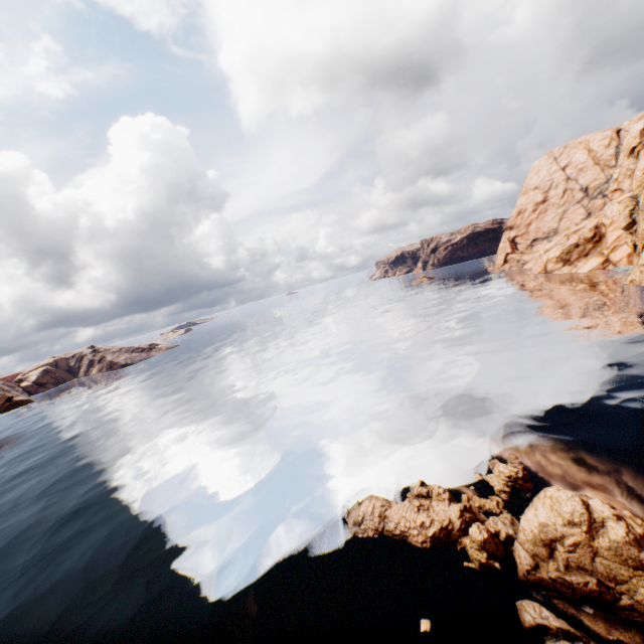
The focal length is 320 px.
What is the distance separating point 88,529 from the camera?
22.5m

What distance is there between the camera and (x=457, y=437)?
21.0 metres

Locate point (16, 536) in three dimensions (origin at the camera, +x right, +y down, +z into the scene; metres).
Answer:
(-22.88, 16.10, 24.12)

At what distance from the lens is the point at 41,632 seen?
15.2 meters

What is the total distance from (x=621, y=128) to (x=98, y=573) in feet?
362

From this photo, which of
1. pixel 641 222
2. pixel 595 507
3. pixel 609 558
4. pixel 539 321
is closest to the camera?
pixel 609 558

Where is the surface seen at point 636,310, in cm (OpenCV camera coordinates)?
(3256, -120, 3334)

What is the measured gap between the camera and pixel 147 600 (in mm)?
15289

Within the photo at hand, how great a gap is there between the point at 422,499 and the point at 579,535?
21.5 ft

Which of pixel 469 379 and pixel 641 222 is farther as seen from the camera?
pixel 641 222

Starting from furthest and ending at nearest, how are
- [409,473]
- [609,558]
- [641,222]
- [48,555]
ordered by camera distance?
[641,222], [48,555], [409,473], [609,558]

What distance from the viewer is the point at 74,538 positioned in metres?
21.8

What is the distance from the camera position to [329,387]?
120ft

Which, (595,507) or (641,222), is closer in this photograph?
(595,507)

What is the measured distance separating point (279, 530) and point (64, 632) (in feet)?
34.0

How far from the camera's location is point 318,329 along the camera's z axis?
78.0 meters

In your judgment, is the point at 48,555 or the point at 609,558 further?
the point at 48,555

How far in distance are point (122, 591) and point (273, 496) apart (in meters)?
8.50

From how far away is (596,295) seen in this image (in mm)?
42406

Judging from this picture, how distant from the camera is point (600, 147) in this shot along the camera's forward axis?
2916 inches

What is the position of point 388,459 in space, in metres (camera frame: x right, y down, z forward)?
(4.30, 8.82, 20.69)

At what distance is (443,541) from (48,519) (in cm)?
2956

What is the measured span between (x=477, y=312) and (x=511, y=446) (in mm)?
36199
